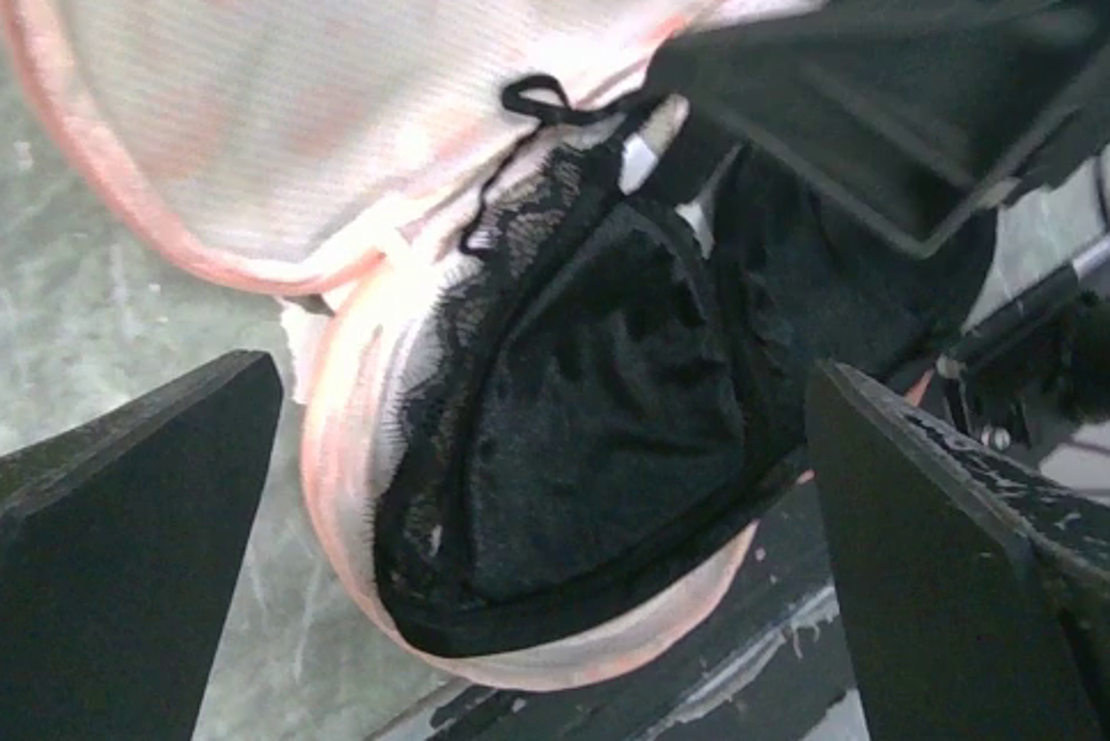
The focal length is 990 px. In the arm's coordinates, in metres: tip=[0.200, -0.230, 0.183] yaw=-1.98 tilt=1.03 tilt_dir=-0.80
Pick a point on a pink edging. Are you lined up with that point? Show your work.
Pink edging: pixel (235, 271)
Spot straight below the gripper: (245, 325)
Error right in the picture: about -0.010 m
Error up in the picture: about 0.016 m
Picture right, in the arm's axes = (cos(yaw), sin(yaw)) = (cos(-1.98), sin(-1.98)) = (-0.398, -0.917)
Picture up, in the arm's axes = (-sin(yaw), cos(yaw)) = (0.917, -0.398)
Move = error right * picture right + error up * picture up = -0.010 * (-0.398, -0.917) + 0.016 * (0.917, -0.398) = (0.019, 0.003) m
Target = tip + move = (0.200, -0.230) + (0.019, 0.003) = (0.219, -0.227) m
Length of the move = sqrt(0.019^2 + 0.003^2) = 0.019 m
Lined up (within 0.02 m)? 0.019 < 0.02, so yes
